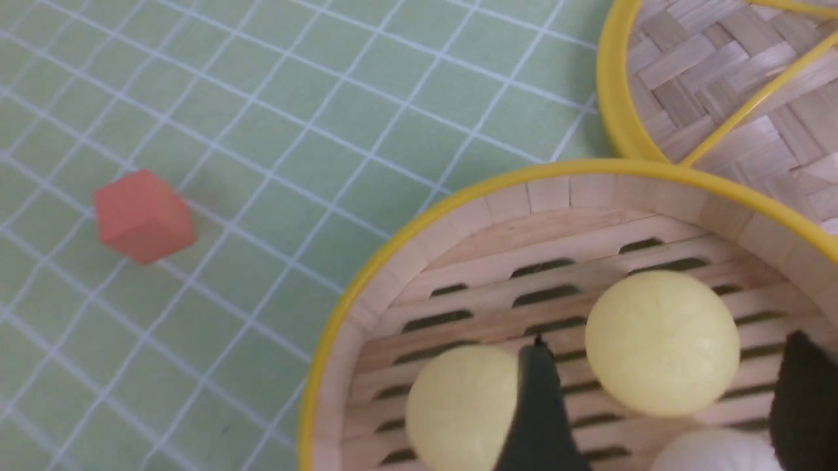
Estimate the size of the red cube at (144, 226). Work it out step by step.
Actual span: about 5.1 cm
Endpoints: (122, 176), (160, 259)
Apparent span = sqrt((160 - 122)^2 + (259 - 176)^2) = 91 px
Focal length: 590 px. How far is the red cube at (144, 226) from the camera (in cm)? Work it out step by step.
Distance from the camera = focal length * actual span / apparent span = 590 * 5.1 / 91 = 33.1 cm
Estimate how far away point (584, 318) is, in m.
0.252
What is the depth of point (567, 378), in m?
0.244
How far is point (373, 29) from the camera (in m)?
0.388
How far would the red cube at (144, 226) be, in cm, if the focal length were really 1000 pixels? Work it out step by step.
Distance from the camera = focal length * actual span / apparent span = 1000 * 5.1 / 91 = 56.0 cm
